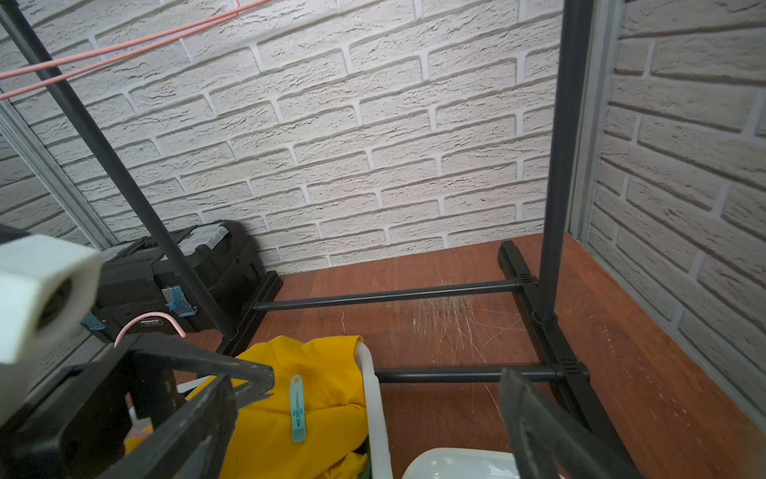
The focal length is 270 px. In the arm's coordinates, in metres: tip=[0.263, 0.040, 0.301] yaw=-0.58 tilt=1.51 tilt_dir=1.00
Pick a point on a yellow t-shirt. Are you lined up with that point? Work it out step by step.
Yellow t-shirt: at (323, 372)
Spot straight below the gripper: below the image
Error right in the image ≈ -0.105 m
Error up in the image ≈ 0.148 m
Image right, in the arm's axes = (cos(yaw), sin(yaw)) = (cos(-0.58), sin(-0.58)) = (0.836, -0.548)
Image up, in the arm's axes = (-sin(yaw), cos(yaw)) = (0.548, 0.836)
Move = error right × image right + error up × image up = -0.105 × (0.836, -0.548) + 0.148 × (0.548, 0.836) = (-0.007, 0.181) m
Goal = tip + move = (0.263, 0.040) + (-0.007, 0.181) = (0.256, 0.221) m
Distance to move = √((-0.007)² + 0.181²) = 0.181 m
Lined up (within 0.02 m)? 0.181 ≥ 0.02, so no
